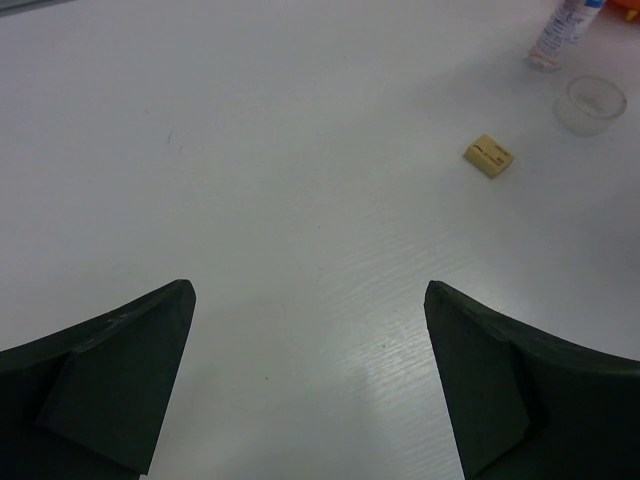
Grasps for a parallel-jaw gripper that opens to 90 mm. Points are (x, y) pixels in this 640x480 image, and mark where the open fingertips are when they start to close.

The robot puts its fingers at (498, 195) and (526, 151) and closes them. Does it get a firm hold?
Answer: No

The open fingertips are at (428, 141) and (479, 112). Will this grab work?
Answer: No

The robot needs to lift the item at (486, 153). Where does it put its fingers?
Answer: [[465, 172], [506, 144]]

